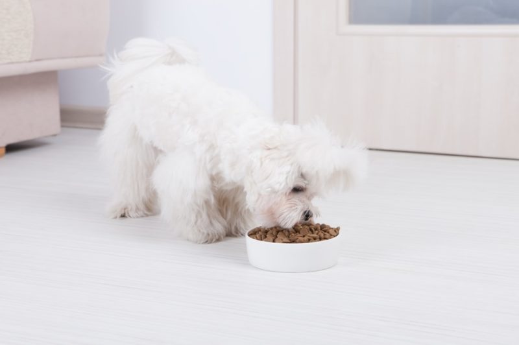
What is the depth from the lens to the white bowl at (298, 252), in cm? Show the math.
Opposite edges: (246, 253), (339, 253)
Physical size across the line of sight ≈ 15.2 cm
Size in pixels = 339 − 246 = 93 px
Focal length ≈ 1420 px
Distance from the camera = focal length × physical size ÷ size in pixels = 1420 × 15.2 ÷ 93 = 232.1 cm
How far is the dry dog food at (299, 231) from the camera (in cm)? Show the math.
Opposite edges: (249, 237), (339, 229)
Physical size across the line of sight ≈ 15.0 cm
Size in pixels = √((339 − 249)² + (237 − 229)²) = 90 px
Distance from the camera = focal length × physical size ÷ size in pixels = 1420 × 15.0 ÷ 90 = 236.7 cm
